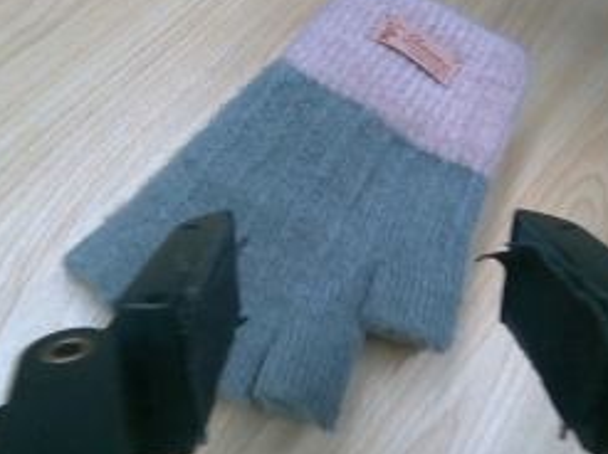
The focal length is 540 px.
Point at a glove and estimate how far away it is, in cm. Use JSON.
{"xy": [344, 156], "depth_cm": 19.4}
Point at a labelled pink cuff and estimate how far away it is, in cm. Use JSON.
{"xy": [446, 107], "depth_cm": 18.8}
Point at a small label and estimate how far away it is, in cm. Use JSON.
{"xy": [396, 33], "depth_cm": 18.7}
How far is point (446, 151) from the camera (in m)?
0.190
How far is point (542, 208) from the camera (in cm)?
21.3
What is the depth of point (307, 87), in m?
0.198
